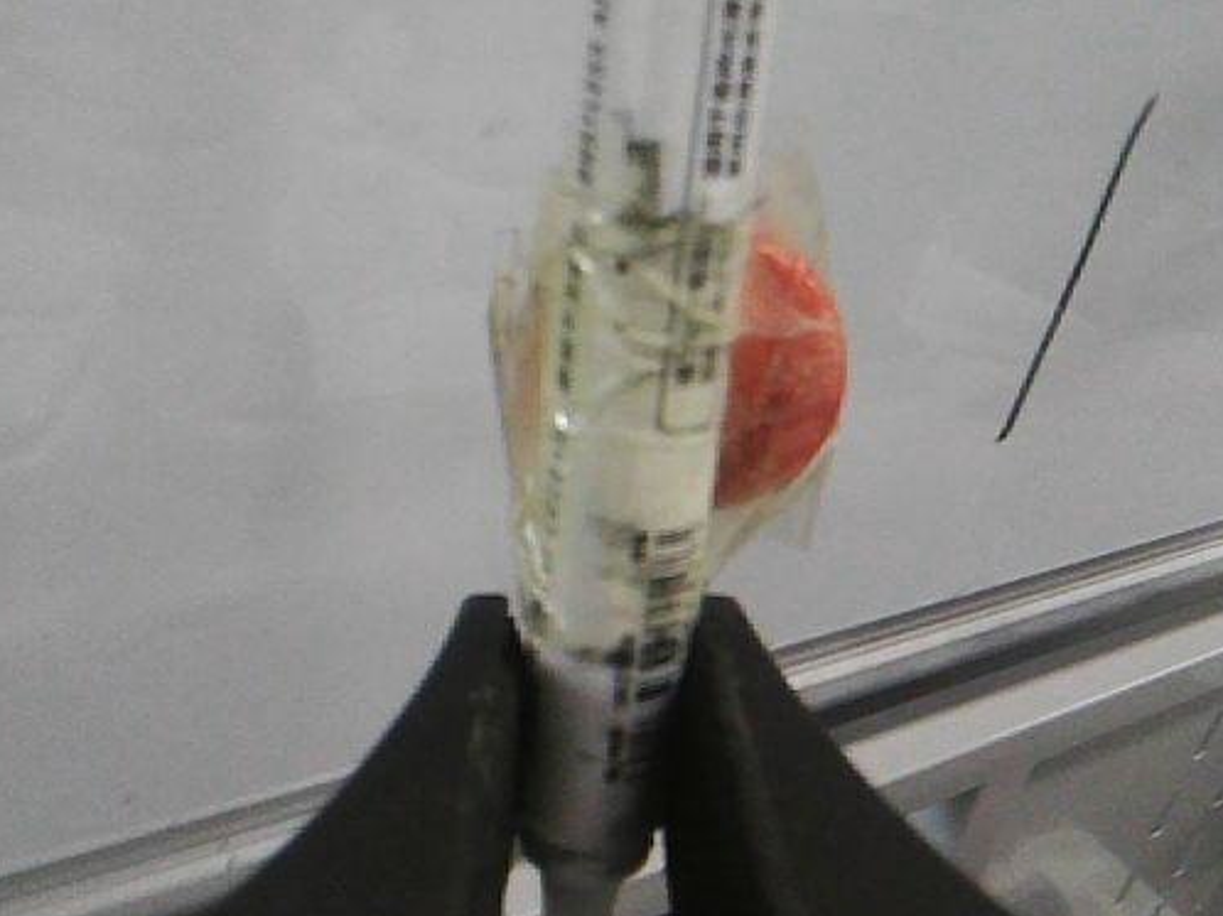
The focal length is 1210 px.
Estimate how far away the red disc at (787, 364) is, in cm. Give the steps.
Real size ≈ 2.7 cm
Edge pixels: (775, 490), (799, 253)
Apparent size = √((799 - 775)² + (490 - 253)²) = 238 px
Depth = focal length × real size / apparent size = 1210 × 2.7 / 238 = 13.7 cm
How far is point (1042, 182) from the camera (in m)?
0.24
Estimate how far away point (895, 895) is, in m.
0.07
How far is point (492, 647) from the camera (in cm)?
9.9
